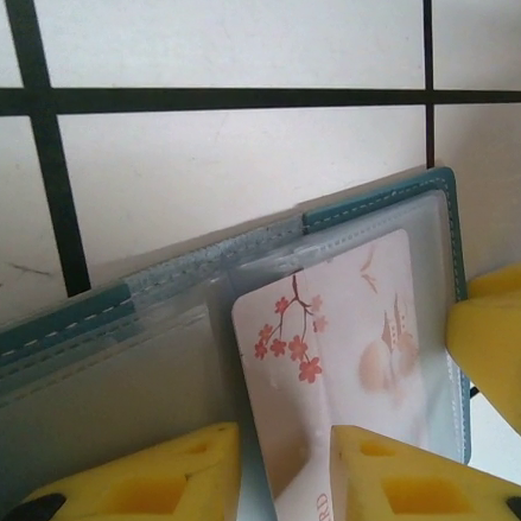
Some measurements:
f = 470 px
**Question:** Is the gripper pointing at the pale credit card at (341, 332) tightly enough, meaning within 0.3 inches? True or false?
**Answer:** false

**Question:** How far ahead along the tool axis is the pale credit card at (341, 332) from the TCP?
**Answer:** 1 inch

